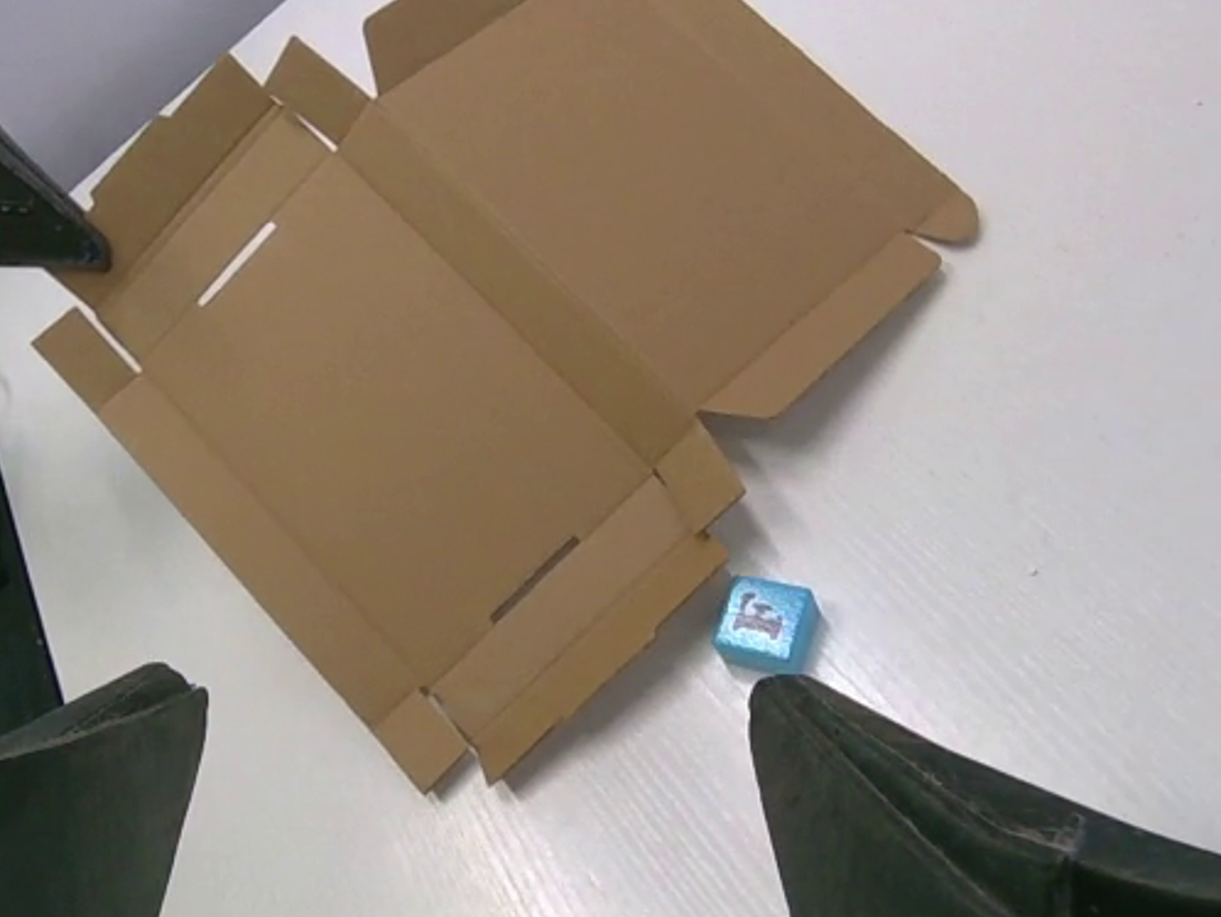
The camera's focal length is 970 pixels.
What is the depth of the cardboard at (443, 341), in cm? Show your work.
Physical size ≈ 33.8 cm
Edges: (219, 550), (776, 33)
Size in pixels = √((776 − 219)² + (550 − 33)²) = 760 px
Distance = focal length × physical size / size in pixels = 970 × 33.8 / 760 = 43.1 cm
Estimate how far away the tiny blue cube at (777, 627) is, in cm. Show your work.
Physical size ≈ 3.1 cm
Edges: (724, 614), (812, 636)
Size in pixels = √((812 − 724)² + (636 − 614)²) = 91 px
Distance = focal length × physical size / size in pixels = 970 × 3.1 / 91 = 33.0 cm
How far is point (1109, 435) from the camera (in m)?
0.34
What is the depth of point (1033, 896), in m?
0.07
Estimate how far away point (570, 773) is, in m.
0.37
